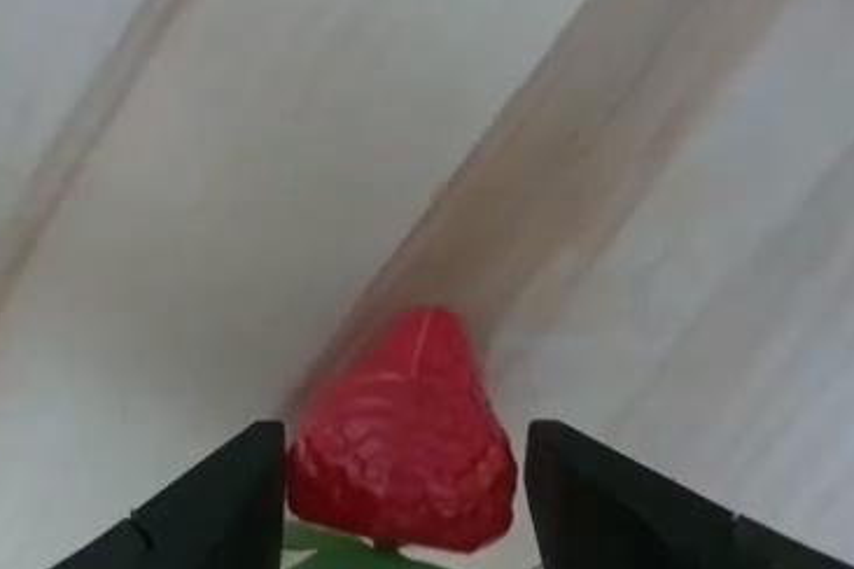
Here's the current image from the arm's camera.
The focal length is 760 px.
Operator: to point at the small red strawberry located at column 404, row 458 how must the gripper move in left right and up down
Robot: left 0.2 cm / up 0.8 cm
